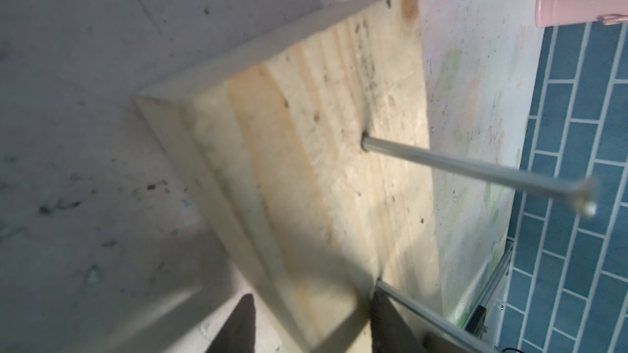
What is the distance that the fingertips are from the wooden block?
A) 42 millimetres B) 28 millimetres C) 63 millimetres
A) 42 millimetres
